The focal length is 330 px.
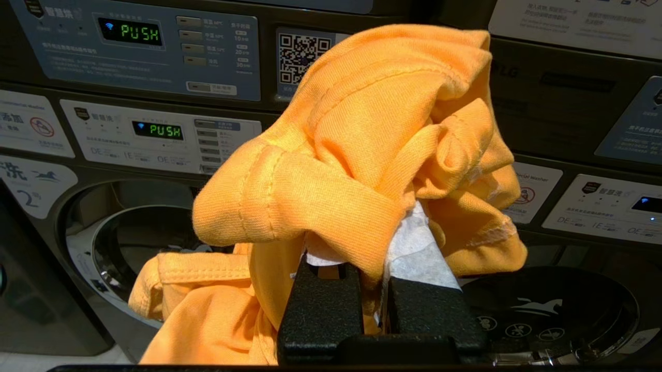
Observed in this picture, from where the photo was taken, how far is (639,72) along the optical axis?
1.170 ft

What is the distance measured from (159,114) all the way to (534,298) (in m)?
0.74

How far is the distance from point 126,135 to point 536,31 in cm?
53.7

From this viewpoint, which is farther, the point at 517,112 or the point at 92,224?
the point at 92,224

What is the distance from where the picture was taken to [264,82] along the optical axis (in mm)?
432

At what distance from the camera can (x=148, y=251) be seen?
705mm

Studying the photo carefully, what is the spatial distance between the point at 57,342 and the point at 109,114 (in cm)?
98.1

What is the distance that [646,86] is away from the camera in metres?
0.36

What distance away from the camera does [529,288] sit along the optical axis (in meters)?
0.64

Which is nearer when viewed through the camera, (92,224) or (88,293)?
(92,224)

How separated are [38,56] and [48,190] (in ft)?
0.89

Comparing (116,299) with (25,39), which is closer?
(25,39)

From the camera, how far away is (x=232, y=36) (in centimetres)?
39.3

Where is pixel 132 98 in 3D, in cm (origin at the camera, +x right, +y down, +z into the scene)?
(-26.7, -11.7, 45.4)

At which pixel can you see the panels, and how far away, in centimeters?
[154,128], 48.4 centimeters

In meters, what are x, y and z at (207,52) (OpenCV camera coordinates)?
(-0.148, -0.160, 0.405)

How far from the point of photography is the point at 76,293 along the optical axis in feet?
3.04

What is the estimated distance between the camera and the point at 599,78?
0.37 metres

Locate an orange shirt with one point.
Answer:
(362, 154)
